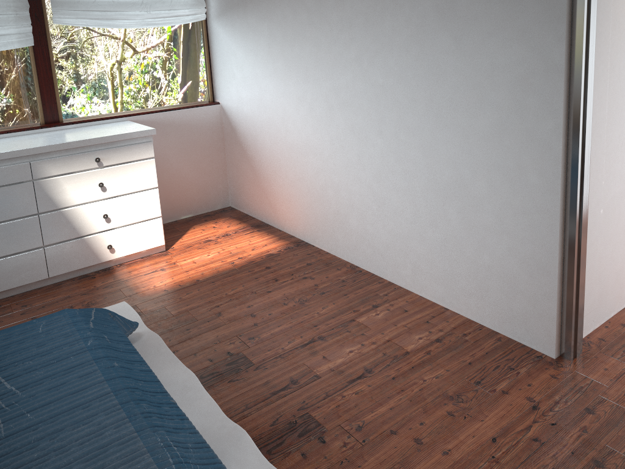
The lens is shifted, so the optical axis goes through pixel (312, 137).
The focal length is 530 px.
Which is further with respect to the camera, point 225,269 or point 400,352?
point 225,269

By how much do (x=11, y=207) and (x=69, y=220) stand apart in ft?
1.10

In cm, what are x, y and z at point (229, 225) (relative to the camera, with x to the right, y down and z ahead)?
(-66, 69, 422)

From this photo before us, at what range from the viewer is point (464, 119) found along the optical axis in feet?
8.20

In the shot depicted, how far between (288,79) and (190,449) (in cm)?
244

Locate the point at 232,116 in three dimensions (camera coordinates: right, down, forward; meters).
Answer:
(-0.66, -0.17, 4.39)

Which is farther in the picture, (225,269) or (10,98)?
(10,98)

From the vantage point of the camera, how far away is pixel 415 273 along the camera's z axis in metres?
2.93

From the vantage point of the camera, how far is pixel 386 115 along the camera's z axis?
115 inches

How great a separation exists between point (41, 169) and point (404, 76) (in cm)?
221

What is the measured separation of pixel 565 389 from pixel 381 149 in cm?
143

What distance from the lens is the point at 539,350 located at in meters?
2.37

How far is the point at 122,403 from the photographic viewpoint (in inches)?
68.6

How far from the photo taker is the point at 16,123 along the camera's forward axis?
373cm

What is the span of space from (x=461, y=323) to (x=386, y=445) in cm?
90

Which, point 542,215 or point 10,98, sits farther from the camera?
point 10,98

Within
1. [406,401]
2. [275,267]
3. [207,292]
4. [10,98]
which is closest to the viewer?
[406,401]

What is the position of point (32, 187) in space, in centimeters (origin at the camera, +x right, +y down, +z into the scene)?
(-167, 30, 318)

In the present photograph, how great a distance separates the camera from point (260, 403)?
2145 millimetres

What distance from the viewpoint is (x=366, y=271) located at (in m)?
3.26

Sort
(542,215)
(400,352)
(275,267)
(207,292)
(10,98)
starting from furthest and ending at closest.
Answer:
(10,98) → (275,267) → (207,292) → (400,352) → (542,215)

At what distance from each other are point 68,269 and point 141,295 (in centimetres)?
60

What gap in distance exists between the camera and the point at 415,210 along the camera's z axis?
2.86 meters
